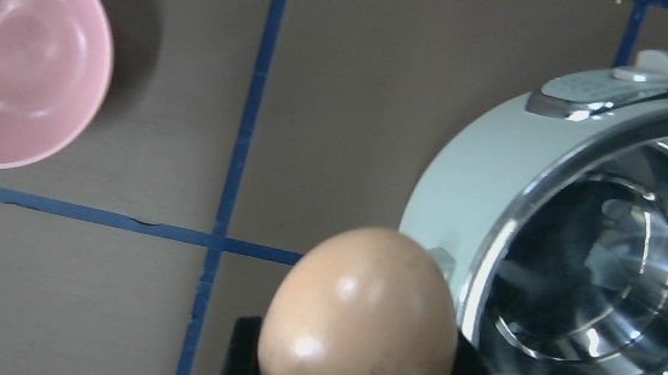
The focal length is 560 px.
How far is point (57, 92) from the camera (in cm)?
36.0
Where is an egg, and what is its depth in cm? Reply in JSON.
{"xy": [357, 340], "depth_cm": 11.7}
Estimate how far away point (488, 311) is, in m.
0.371
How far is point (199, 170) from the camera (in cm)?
38.5
